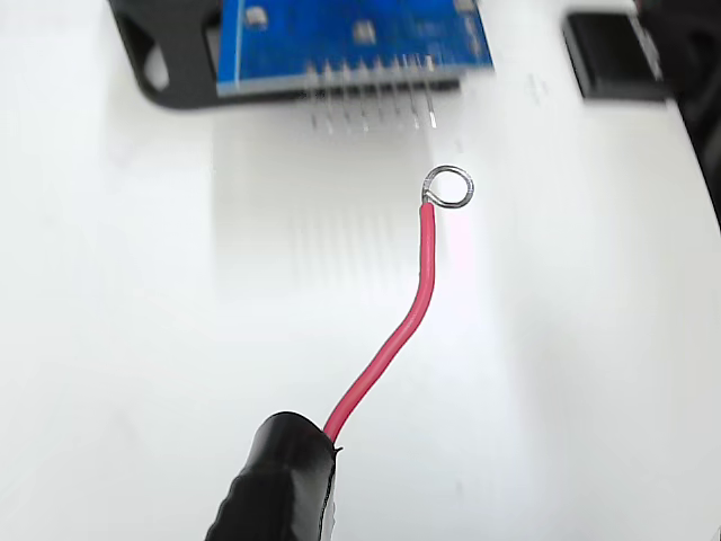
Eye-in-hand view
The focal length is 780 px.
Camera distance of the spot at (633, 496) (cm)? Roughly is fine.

~25 centimetres

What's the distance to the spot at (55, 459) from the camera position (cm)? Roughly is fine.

~26 centimetres

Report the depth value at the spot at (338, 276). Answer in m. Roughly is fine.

~0.28 metres

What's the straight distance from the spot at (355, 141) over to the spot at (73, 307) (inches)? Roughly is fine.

~5 inches

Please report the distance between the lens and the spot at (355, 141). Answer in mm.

~310 millimetres

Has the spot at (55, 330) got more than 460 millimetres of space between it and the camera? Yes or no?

no

